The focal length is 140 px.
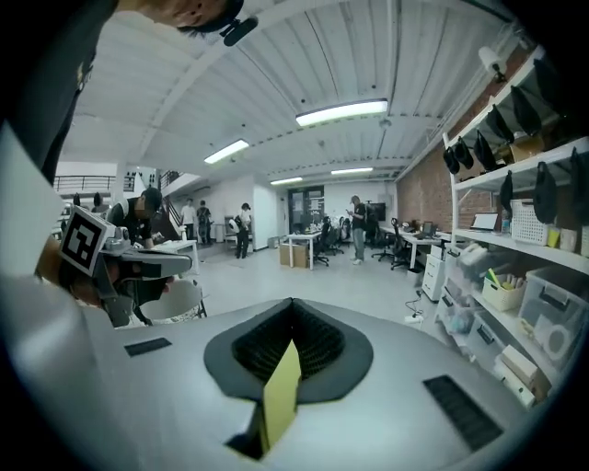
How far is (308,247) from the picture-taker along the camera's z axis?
3.243m

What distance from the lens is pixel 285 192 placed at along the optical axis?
5732 mm

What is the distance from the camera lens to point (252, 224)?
15.290 feet

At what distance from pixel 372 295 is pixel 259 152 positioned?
3.763m

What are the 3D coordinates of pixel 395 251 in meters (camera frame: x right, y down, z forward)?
(2.179, 0.413, 2.594)

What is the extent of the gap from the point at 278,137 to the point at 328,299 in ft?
10.339

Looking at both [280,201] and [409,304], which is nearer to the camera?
[409,304]

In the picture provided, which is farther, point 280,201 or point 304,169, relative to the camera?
point 280,201

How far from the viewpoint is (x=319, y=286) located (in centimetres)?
219.8

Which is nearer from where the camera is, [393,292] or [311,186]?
[393,292]

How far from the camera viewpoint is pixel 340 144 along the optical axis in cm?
290.2

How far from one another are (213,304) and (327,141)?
376.1cm

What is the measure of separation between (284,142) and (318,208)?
3.024 m

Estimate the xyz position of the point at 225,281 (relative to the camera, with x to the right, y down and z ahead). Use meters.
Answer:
(-1.307, 0.923, 2.402)

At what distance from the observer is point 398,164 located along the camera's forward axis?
3.274 m

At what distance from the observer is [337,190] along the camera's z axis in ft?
16.719

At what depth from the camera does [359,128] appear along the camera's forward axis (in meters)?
2.112

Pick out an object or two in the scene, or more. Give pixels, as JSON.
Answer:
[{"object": "yellow strip", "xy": [281, 396]}]
